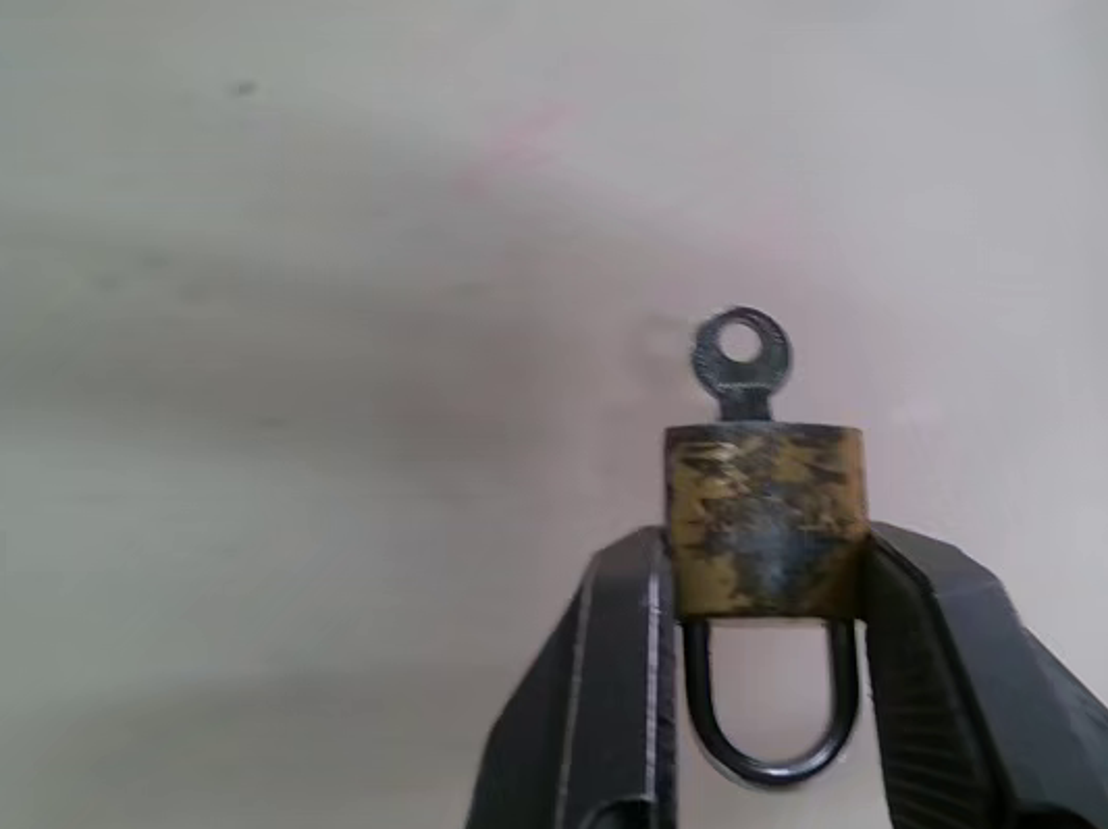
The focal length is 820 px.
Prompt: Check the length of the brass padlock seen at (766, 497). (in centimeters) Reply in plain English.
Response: The overall length of the brass padlock seen at (766, 497) works out to 6.0 centimeters.

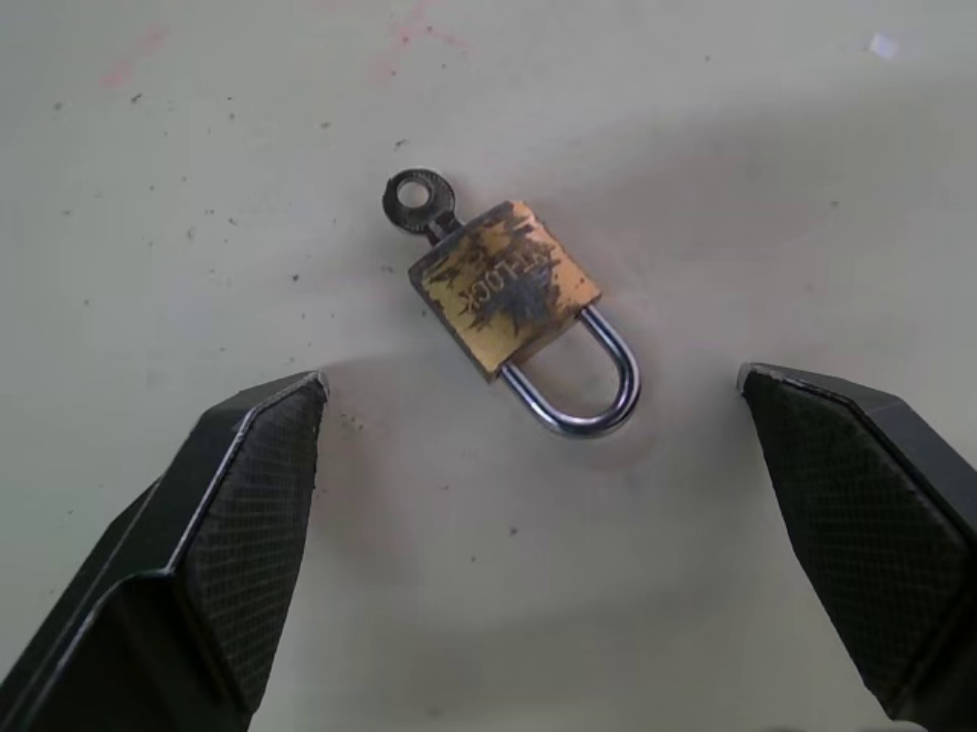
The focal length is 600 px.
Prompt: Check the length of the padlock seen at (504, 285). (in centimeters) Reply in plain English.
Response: The overall length of the padlock seen at (504, 285) works out to 5.7 centimeters.

